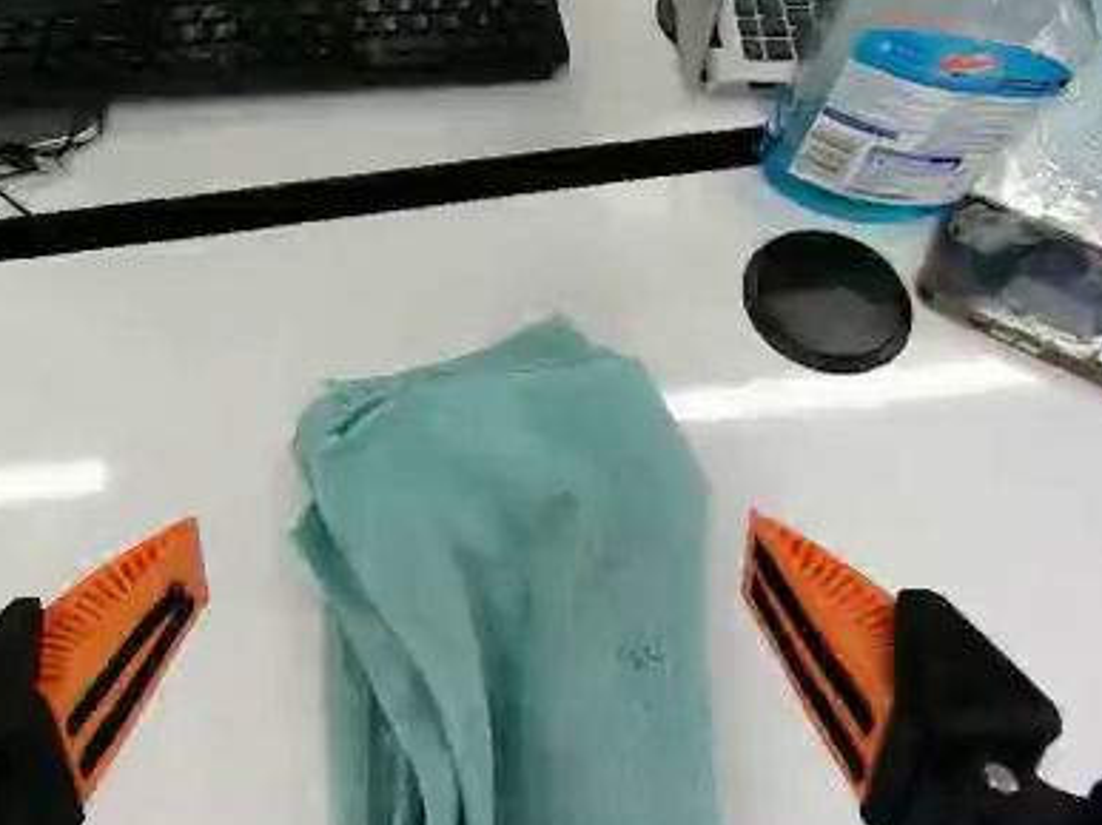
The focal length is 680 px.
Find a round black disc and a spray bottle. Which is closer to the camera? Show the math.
Round black disc: pixel (824, 302), depth ≈ 37.1 cm
Spray bottle: pixel (924, 103), depth ≈ 31.3 cm
Depths: 31.3 < 37.1
Closer to the camera: spray bottle
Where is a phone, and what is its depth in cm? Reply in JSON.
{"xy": [1089, 308], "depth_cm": 35.7}
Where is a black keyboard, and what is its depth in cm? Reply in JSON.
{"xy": [209, 18], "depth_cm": 41.7}
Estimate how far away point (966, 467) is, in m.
0.33
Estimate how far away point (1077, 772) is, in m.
0.28
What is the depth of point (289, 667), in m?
0.30
